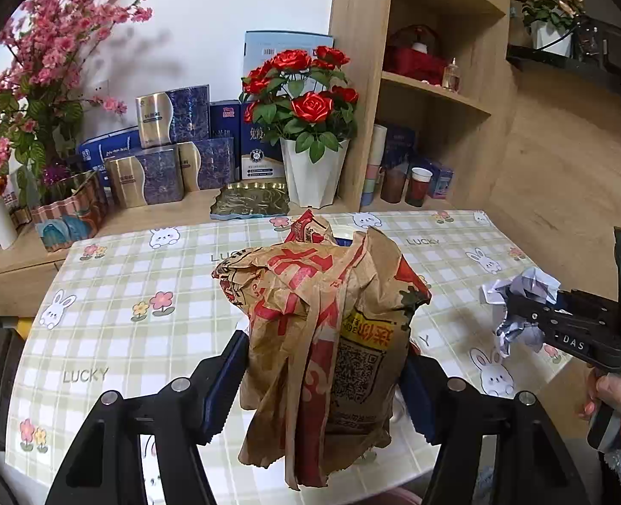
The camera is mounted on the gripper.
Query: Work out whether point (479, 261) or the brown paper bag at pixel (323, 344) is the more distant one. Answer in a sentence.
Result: Measured from the camera, the farther of point (479, 261) and the brown paper bag at pixel (323, 344) is point (479, 261).
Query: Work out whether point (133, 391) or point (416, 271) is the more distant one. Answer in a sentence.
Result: Measured from the camera, the farther of point (133, 391) and point (416, 271) is point (416, 271).
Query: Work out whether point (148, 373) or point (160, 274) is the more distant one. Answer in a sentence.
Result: Measured from the camera, the farther of point (148, 373) and point (160, 274) is point (160, 274).
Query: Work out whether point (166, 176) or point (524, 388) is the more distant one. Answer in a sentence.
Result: Measured from the camera, the farther of point (166, 176) and point (524, 388) is point (166, 176).
